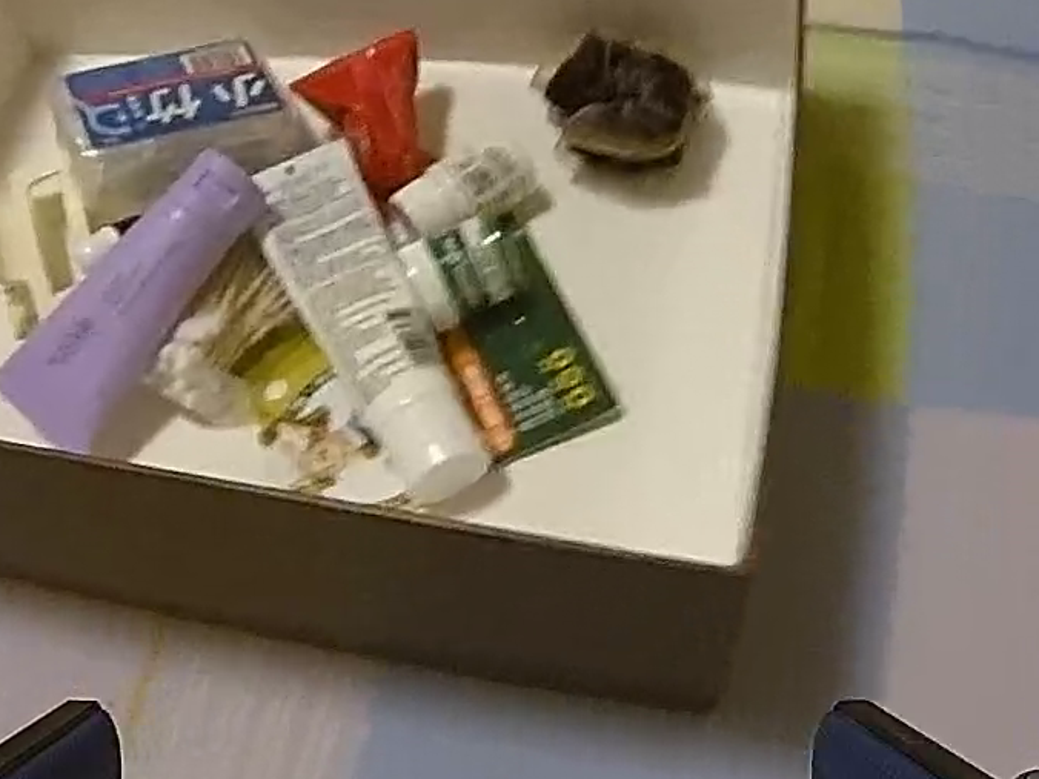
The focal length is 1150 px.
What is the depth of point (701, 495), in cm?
34.4
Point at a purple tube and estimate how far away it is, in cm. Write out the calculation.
Location: (105, 334)
Edge pixels: (33, 423), (245, 174)
Size in pixels = sqrt((245 - 33)**2 + (423 - 174)**2) = 327 px
Actual size ~ 10.8 cm
Distance from the camera = focal length * actual size / size in pixels = 1150 * 10.8 / 327 = 38.0 cm
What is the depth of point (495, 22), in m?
0.411
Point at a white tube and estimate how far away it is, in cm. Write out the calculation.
Location: (326, 251)
Edge pixels: (323, 348), (414, 307)
Size in pixels = sqrt((414 - 323)**2 + (348 - 307)**2) = 100 px
Actual size ~ 3.1 cm
Distance from the camera = focal length * actual size / size in pixels = 1150 * 3.1 / 100 = 35.6 cm
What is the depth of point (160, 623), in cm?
35.2
